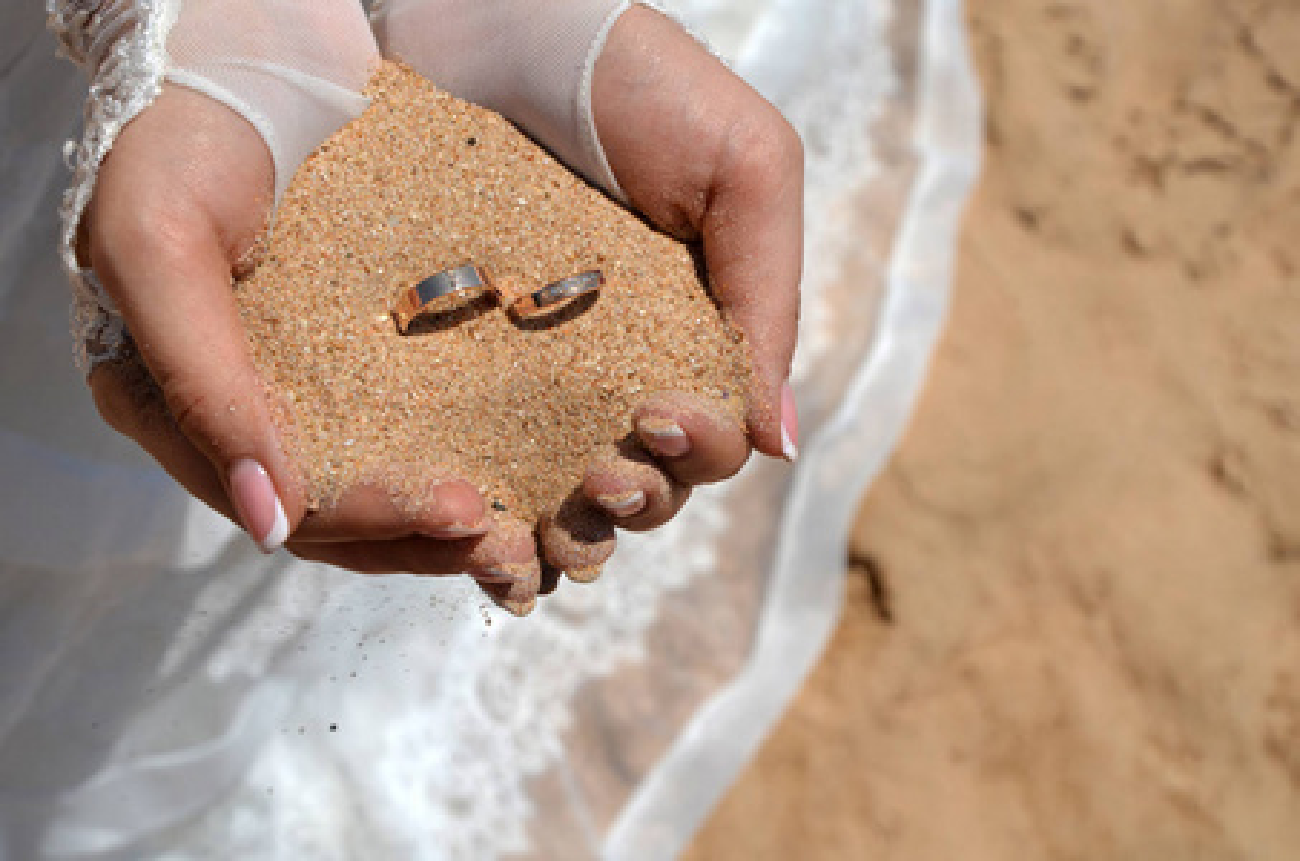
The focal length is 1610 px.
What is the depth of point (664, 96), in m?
0.362
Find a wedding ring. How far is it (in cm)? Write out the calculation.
Pixel: (440, 294)
Edge pixels: (394, 314), (486, 274)
Apparent size = sqrt((486 - 394)^2 + (314 - 274)^2) = 100 px
Real size ≈ 2.1 cm
Depth = focal length * real size / apparent size = 1610 * 2.1 / 100 = 33.8 cm
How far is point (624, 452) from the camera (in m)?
0.346
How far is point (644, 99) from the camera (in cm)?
36.2
